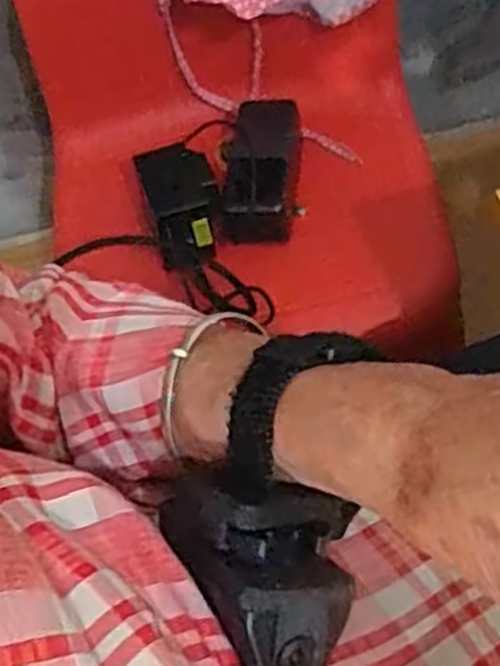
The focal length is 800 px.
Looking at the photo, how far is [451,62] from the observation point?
0.98 metres

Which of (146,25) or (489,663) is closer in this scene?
(489,663)

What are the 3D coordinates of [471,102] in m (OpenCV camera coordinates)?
(0.305, -0.316, 1.054)

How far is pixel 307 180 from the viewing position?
73.3 cm

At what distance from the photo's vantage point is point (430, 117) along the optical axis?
3.507 ft

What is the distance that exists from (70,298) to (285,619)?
143 millimetres

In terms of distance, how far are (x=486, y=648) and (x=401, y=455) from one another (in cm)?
10.6

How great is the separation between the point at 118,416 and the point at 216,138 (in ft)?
1.70

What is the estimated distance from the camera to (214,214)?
64.3 centimetres

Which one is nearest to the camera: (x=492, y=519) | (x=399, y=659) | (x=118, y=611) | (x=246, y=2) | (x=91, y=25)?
(x=492, y=519)

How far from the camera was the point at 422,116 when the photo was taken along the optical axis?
1.06 metres

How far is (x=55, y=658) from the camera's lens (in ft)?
0.57

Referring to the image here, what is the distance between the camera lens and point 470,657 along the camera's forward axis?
0.25 m

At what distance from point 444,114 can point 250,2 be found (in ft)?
1.79

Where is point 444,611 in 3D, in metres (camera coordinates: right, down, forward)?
(0.062, 0.088, 0.262)

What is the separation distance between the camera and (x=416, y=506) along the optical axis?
0.586 ft

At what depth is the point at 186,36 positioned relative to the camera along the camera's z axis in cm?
70.1

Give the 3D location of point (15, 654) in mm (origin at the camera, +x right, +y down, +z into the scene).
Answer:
(-46, 62, 170)

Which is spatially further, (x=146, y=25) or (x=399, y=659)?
(x=146, y=25)

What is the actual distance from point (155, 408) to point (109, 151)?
0.55m

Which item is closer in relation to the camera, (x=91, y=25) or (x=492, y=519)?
(x=492, y=519)

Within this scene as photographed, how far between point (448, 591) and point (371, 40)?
0.57 meters

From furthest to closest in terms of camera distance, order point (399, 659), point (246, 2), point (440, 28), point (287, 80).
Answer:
point (440, 28), point (287, 80), point (246, 2), point (399, 659)
